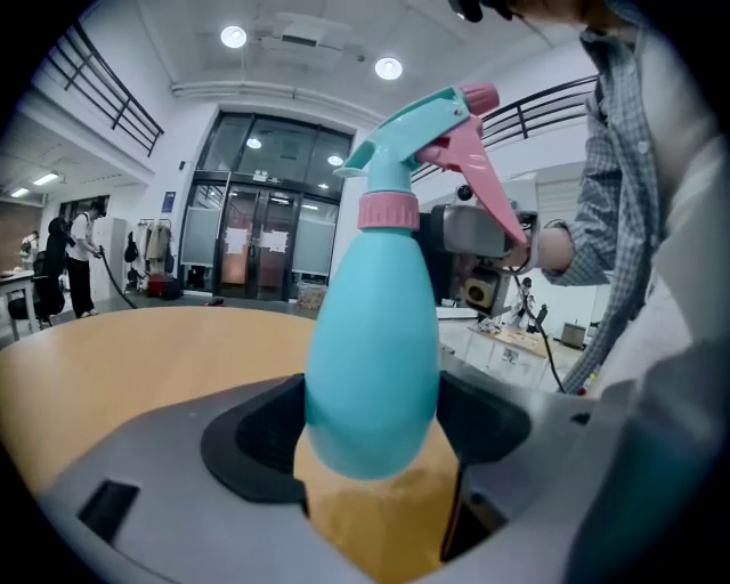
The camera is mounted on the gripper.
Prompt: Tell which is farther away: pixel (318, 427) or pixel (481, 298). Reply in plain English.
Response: The more distant is pixel (481, 298).

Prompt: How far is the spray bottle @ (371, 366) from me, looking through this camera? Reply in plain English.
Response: That's 2.3 in.

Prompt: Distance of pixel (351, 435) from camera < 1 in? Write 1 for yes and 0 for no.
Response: 0

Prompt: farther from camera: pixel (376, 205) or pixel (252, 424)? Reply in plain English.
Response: Pixel (376, 205) is more distant.

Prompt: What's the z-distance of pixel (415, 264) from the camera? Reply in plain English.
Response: 2.7 in, roughly.

